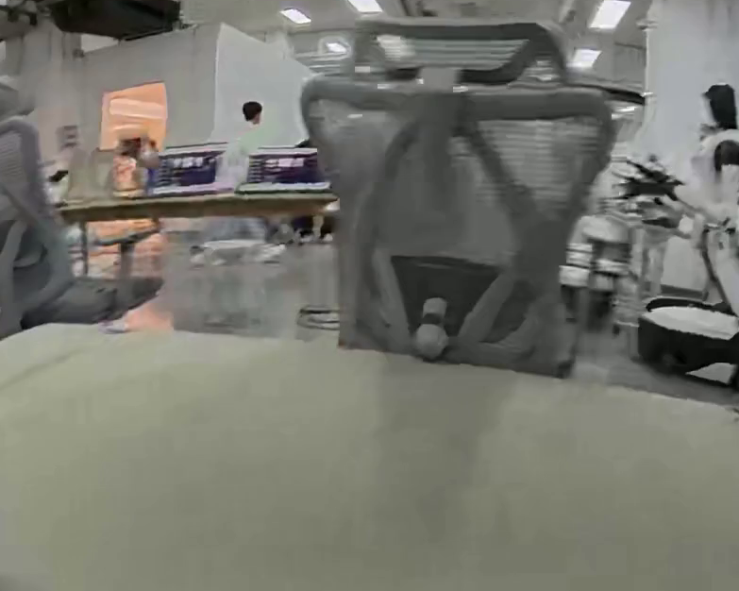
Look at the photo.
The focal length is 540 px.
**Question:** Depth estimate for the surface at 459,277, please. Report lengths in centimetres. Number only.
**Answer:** 94.8

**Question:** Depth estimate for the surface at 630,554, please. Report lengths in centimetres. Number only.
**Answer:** 42.4

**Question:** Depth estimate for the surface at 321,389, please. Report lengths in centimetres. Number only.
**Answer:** 79.0

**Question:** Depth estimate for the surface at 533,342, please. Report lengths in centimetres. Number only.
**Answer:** 100.8

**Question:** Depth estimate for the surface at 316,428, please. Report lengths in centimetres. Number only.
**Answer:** 65.8

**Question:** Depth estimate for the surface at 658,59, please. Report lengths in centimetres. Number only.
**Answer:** 492.8

